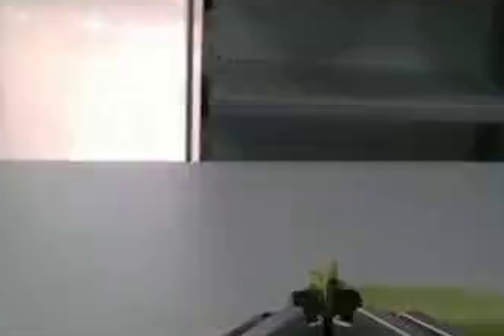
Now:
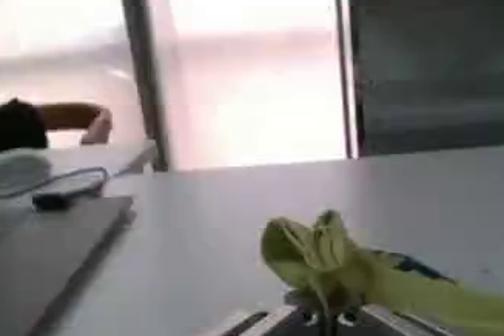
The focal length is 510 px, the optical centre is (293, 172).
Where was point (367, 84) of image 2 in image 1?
[215, 59]
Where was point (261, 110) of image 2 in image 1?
[91, 68]
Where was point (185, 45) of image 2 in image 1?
out of view
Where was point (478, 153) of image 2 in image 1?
[330, 169]
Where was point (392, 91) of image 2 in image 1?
[239, 71]
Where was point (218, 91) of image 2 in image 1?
[38, 39]
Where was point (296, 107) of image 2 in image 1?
[133, 70]
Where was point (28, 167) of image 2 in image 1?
out of view
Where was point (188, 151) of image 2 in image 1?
out of view
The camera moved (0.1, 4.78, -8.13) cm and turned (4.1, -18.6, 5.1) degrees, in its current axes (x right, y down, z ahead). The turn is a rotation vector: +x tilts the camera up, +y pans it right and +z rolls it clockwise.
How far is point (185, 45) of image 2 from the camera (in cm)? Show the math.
Same point in image 1: out of view, so can't triangulate
Depth by eye: about 173.9 cm
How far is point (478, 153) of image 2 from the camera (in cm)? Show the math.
Same point in image 1: (330, 169)
Lens distortion: small
Without the rotation = (330, 169) rotated by (-4.1, 18.6, -5.1) degrees = (508, 196)
Shift in y = 196 - 153 = 43 px
Pixels from centre = 196 - 172 = 24 px
Depth = (focal length * move down - pixels from centre * move ahead) / shift = (510 * 4.78 - 24 * (-8.13)) / 43 = (2437.8 - (-195.12)) / 43 = 2632.92 / 43 = 61.2 cm
